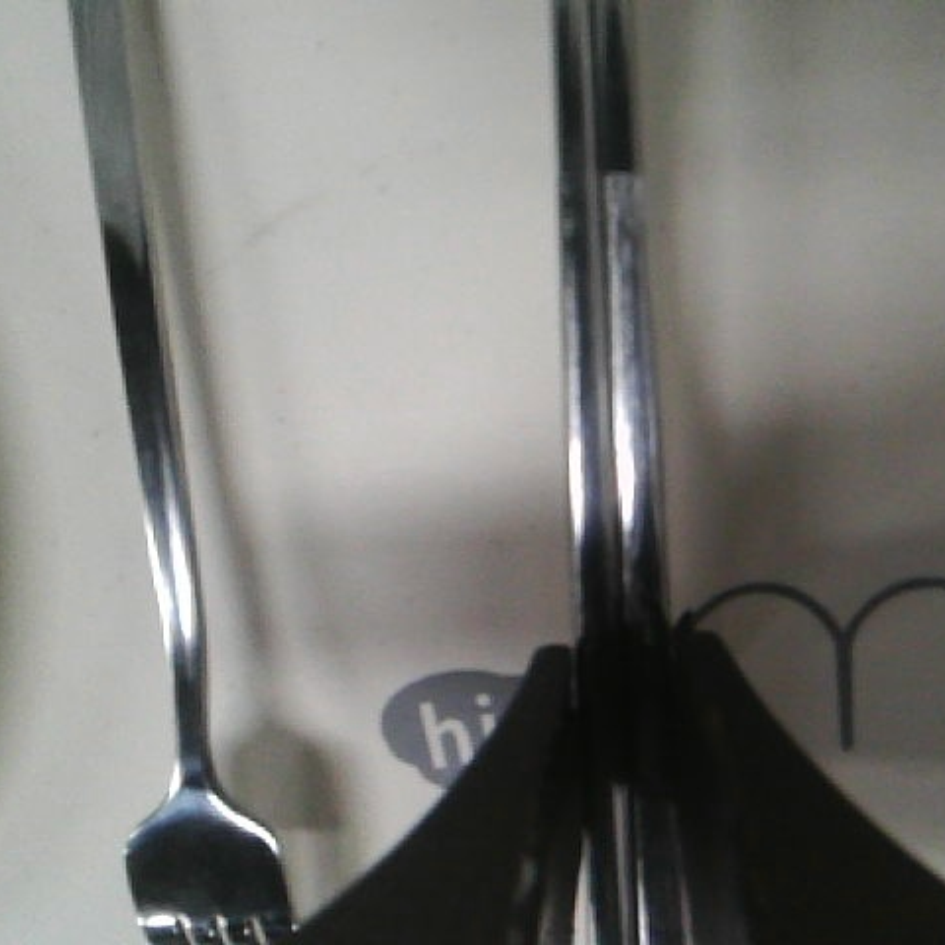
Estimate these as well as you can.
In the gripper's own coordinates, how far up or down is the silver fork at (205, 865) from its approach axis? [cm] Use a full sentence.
The up/down offset of the silver fork at (205, 865) from the tool axis, in the gripper frame, is 2.9 cm down.

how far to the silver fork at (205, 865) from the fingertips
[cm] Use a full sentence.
From the end effector fingertips to the silver fork at (205, 865) it is 6.6 cm.

